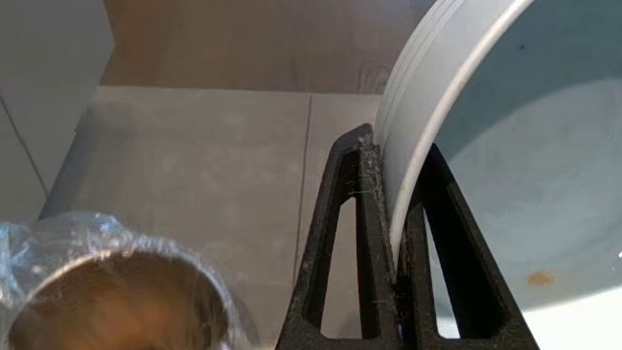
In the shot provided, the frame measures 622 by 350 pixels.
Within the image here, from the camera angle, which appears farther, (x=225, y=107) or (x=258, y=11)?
(x=258, y=11)

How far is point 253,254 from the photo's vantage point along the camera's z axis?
2.995 feet

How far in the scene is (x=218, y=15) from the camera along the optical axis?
4.231 ft

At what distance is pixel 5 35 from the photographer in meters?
0.72

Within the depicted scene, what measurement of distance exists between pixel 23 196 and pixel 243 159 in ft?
1.17

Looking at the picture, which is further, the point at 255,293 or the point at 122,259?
the point at 255,293

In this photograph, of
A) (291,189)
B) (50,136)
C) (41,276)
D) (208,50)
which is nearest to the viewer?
(41,276)

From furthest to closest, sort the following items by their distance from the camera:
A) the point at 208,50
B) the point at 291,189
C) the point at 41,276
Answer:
the point at 208,50 > the point at 291,189 > the point at 41,276

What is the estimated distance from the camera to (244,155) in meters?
1.04

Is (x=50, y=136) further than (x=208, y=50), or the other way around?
(x=208, y=50)

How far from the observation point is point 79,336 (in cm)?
58.6

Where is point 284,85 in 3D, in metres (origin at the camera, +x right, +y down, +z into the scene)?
(-0.051, -0.165, 1.155)

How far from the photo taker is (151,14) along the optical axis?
4.222ft

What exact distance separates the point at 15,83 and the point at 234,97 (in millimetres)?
438

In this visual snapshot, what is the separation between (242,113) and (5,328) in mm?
645

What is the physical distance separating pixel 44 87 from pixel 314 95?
1.569 ft

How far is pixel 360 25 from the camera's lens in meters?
1.28

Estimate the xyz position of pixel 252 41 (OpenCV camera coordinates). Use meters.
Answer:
(-0.117, -0.264, 1.237)

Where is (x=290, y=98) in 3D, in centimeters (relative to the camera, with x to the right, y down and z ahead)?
(-3.7, -13.9, 113.4)

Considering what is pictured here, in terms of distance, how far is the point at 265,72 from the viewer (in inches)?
46.38

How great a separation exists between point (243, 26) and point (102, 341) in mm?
818

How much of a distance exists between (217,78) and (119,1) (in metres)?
0.33

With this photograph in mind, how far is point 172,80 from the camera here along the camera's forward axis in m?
1.16
